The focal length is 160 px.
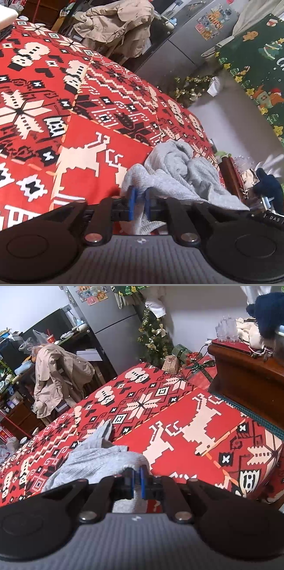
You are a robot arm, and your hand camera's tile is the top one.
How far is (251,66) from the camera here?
39.15 inches

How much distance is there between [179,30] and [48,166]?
5.521 ft

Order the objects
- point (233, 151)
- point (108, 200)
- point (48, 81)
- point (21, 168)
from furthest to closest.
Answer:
point (233, 151), point (48, 81), point (21, 168), point (108, 200)

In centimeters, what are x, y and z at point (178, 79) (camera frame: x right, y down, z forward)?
(38.4, -67.3, 161.7)

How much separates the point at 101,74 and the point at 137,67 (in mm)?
1417

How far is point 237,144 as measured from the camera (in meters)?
1.130

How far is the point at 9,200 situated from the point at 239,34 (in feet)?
6.061

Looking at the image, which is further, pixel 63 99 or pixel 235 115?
pixel 235 115

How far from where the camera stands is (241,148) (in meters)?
1.090

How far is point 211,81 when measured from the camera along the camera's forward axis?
4.588 feet

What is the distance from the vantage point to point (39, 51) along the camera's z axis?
277 millimetres

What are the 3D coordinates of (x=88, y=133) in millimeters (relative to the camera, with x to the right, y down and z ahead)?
(-87, -15, 254)

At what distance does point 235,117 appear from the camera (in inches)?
47.73

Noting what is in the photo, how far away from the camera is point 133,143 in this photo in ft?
1.038

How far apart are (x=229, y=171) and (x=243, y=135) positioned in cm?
55.1

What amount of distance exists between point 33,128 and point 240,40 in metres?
1.699

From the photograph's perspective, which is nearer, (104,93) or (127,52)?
(104,93)

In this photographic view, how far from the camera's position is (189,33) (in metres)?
1.332

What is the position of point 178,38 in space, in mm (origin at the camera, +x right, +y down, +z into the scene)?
(362, -1059, 1378)

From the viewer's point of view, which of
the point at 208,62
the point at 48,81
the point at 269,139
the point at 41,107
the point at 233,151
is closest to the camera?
the point at 41,107

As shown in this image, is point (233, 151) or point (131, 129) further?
point (233, 151)

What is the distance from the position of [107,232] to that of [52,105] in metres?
0.235

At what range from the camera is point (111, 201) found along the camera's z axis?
0.096m
